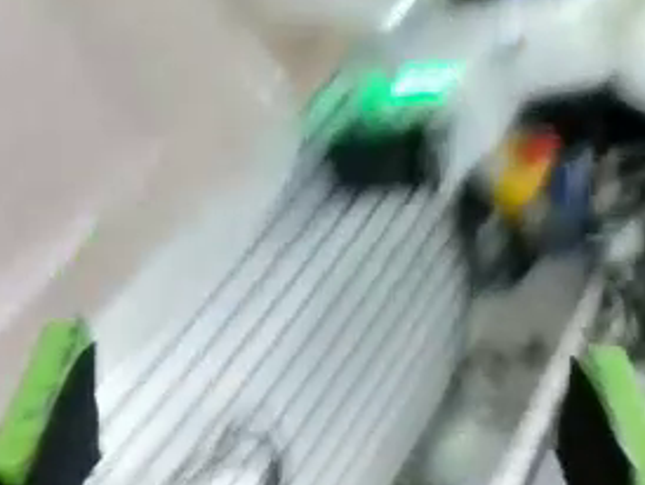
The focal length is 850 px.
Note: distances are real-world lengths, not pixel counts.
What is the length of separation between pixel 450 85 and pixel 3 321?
57.6 centimetres

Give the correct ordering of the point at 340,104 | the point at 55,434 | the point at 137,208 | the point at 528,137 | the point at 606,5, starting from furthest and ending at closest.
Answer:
the point at 528,137
the point at 340,104
the point at 606,5
the point at 137,208
the point at 55,434

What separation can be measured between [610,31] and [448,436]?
0.522m

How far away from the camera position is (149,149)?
556 millimetres

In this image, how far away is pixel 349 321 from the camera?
0.910 meters

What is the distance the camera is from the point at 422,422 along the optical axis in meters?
1.002

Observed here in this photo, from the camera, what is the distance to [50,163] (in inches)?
19.80

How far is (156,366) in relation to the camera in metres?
0.727

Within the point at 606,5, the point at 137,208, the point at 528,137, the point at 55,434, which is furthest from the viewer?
the point at 528,137

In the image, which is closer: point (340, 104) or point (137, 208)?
point (137, 208)

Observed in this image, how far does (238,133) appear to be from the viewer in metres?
0.615

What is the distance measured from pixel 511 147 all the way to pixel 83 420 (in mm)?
936

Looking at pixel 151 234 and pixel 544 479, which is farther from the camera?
pixel 544 479

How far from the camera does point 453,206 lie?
3.430 ft

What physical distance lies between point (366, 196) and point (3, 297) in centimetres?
51.6

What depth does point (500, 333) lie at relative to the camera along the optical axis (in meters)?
1.110

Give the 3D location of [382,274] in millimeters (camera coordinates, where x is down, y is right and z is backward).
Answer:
(36, 67, -949)

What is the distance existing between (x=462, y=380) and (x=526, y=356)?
0.292 ft

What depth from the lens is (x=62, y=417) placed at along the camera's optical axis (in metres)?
0.120

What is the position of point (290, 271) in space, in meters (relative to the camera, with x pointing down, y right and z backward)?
(0.030, -0.031, -0.850)

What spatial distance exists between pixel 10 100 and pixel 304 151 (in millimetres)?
425

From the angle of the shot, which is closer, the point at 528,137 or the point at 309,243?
the point at 309,243

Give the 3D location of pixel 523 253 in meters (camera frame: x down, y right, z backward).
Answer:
(0.017, 0.262, -1.095)
